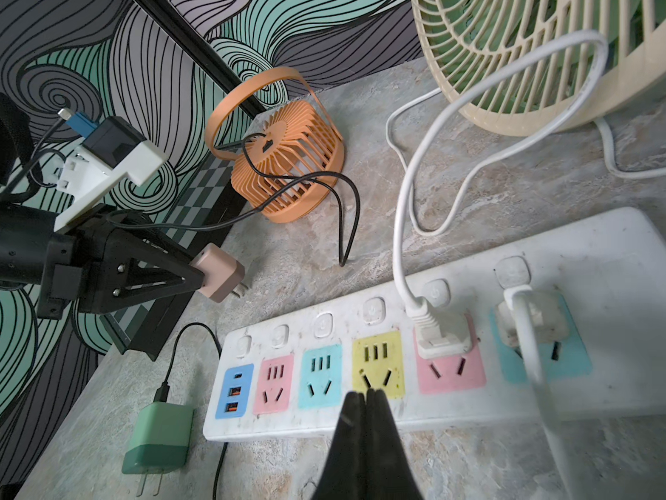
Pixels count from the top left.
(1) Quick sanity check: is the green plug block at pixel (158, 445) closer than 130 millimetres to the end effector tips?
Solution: No
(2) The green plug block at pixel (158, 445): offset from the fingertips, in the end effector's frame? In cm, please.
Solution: 17.7 centimetres to the left; 17.2 centimetres down; 8.5 centimetres forward
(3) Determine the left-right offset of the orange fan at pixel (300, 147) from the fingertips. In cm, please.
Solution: 6.7 centimetres to the left
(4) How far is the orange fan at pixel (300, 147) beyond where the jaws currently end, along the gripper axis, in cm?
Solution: 25.6 centimetres
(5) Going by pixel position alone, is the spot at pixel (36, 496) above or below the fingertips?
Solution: Below
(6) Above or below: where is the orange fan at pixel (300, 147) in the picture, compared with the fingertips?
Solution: Above
